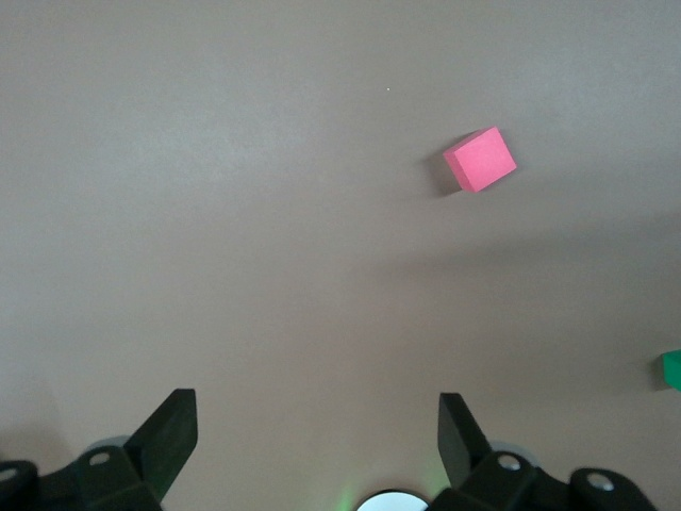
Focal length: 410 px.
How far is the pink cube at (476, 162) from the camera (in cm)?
49.2
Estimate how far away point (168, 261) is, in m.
0.609
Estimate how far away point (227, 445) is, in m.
0.680
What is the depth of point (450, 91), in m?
0.547
